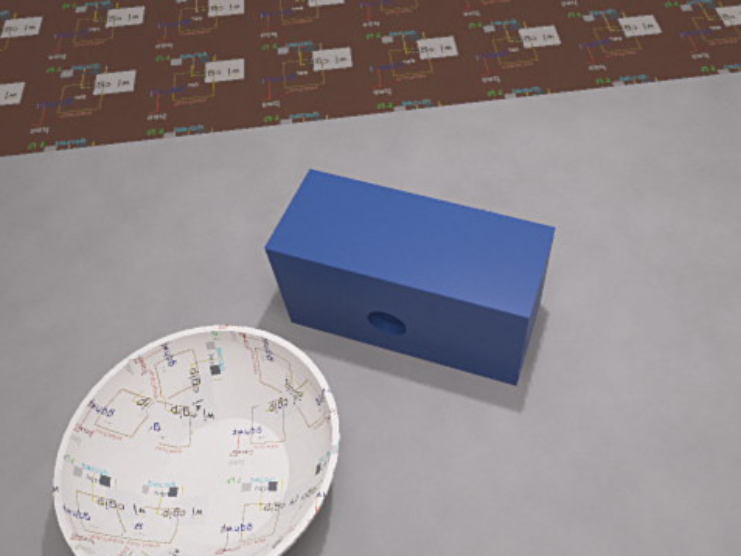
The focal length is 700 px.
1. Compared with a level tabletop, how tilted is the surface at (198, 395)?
approx. 50°
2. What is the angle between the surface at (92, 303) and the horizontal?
approx. 0°
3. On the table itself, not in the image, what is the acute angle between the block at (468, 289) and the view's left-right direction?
approx. 21°
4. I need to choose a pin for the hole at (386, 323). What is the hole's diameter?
approx. 3cm
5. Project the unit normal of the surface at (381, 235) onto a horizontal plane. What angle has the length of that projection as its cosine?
approx. 90°
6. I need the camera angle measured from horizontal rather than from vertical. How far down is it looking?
approx. 55°
